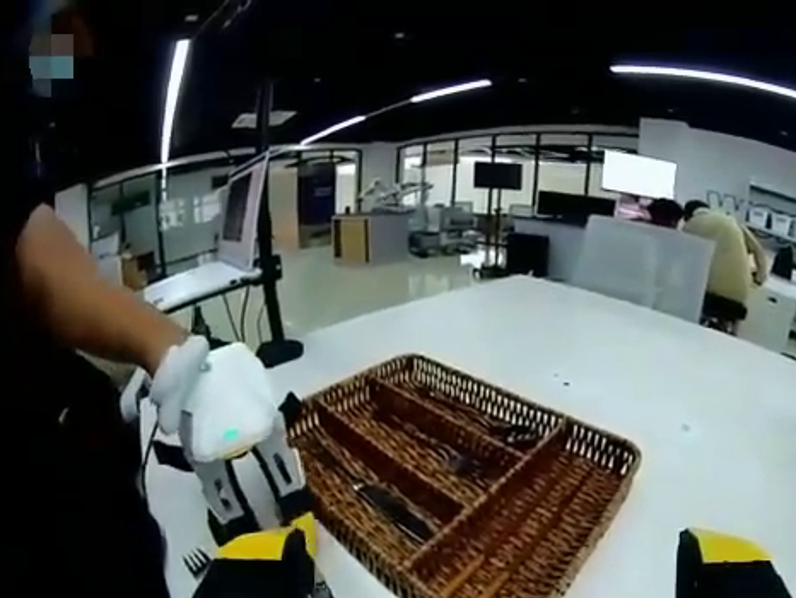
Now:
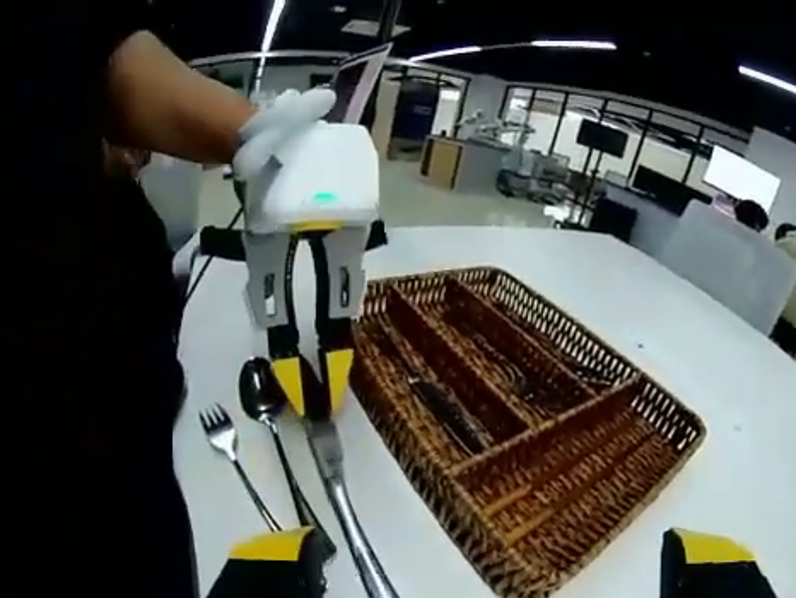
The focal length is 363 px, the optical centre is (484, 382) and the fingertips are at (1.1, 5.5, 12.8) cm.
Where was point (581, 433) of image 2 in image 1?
[522, 491]
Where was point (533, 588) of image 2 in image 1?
out of view
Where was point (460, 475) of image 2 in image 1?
[414, 566]
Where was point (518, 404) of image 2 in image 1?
[454, 484]
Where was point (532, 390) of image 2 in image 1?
[468, 464]
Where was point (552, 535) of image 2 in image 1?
[514, 593]
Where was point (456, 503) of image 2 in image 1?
[416, 591]
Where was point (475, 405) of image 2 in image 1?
[416, 496]
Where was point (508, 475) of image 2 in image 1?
[461, 551]
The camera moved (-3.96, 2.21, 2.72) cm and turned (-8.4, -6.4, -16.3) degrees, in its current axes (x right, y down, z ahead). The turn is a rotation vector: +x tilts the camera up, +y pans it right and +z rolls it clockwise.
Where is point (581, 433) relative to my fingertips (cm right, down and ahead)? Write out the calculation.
Same point in image 1: (522, 491)
Lens distortion: too large to triangulate
Depth by eye ~ 33.1 cm
Right of the camera ~ 9.2 cm
Down from the camera ~ 4.8 cm
Offset = (right, down, depth) - fingertips = (9.2, 4.8, 33.1) - (1.1, 5.5, 12.8) = (8.1, -0.7, 20.3) cm
If I closed now, would that point be between the fingertips? no
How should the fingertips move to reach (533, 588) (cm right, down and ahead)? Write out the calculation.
Same point in image 1: out of view, so can't triangulate
Depth by eye ~ 18.4 cm
Right of the camera ~ 2.9 cm
Down from the camera ~ 12.0 cm
Offset = (right, down, depth) - fingertips = (2.9, 12.0, 18.4) - (1.1, 5.5, 12.8) = (1.8, 6.5, 5.6) cm
If I closed now, would that point be between the fingertips? no
